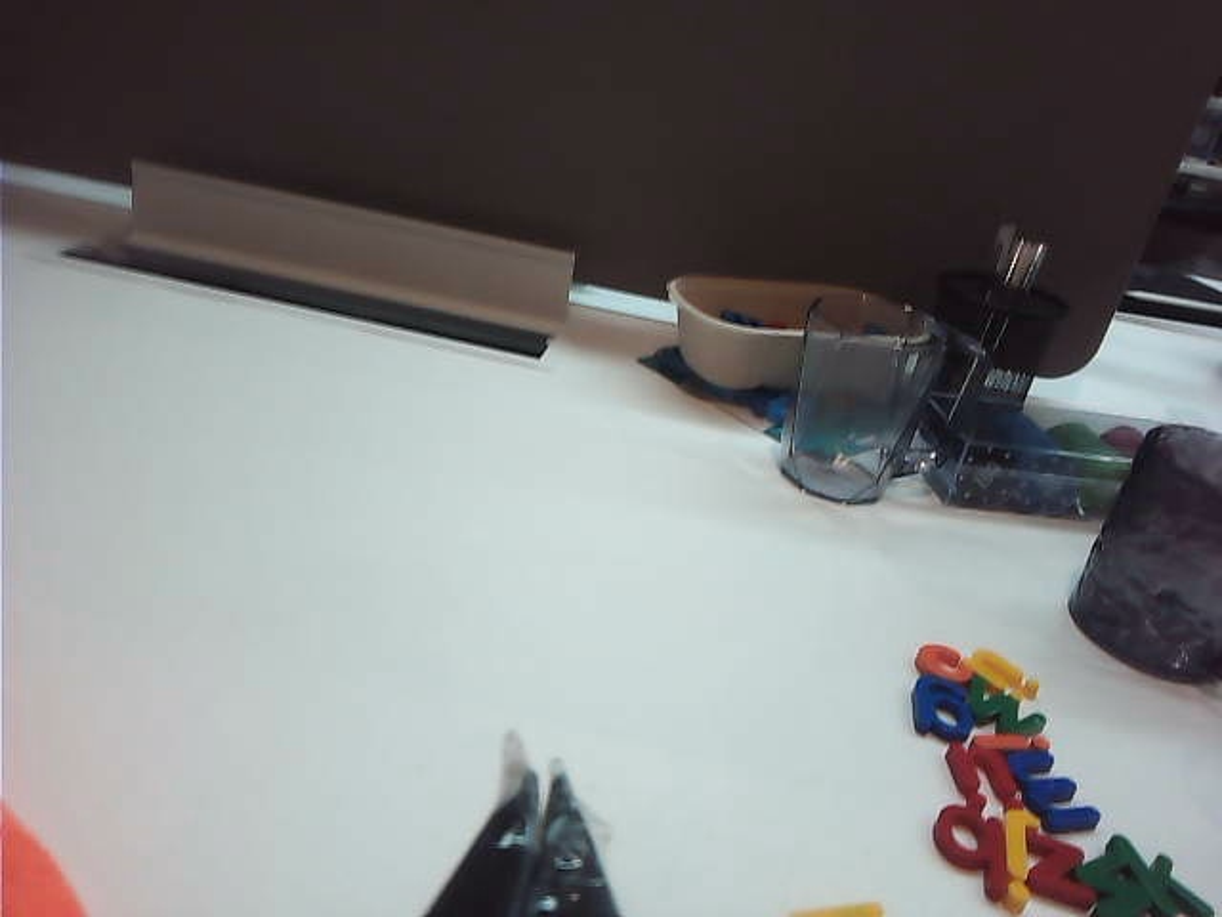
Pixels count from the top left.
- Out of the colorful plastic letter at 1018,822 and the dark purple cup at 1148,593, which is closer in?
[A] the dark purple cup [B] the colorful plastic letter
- [B]
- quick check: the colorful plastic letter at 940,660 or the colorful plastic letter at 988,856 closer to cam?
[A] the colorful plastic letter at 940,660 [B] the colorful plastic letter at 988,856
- [B]
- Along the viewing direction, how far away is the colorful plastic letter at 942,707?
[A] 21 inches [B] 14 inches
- [B]
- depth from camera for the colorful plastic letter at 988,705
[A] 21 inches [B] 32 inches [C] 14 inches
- [C]
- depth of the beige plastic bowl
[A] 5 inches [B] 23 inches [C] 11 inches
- [B]
